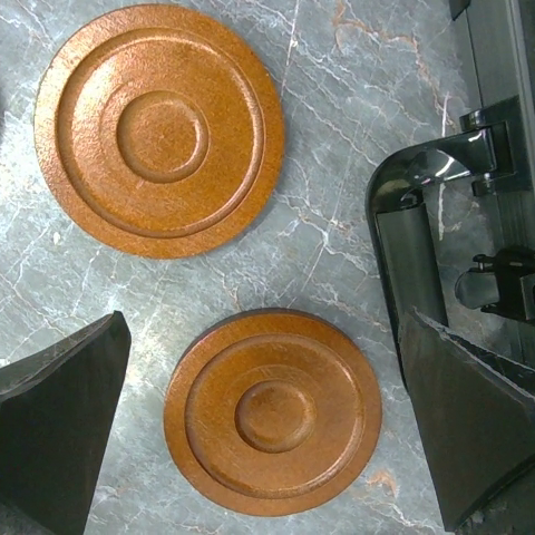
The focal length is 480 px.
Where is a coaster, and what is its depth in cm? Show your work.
Location: (272, 420)
Edge pixels: (177, 366), (368, 461)
Size in the image = √((368 - 177)² + (461 - 366)²) = 213 px
Real size ≈ 10.9 cm
Distance = focal length · real size / size in the image = 480 · 10.9 / 213 = 24.6 cm
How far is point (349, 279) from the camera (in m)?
0.241
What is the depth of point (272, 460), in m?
0.246
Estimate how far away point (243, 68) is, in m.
0.209
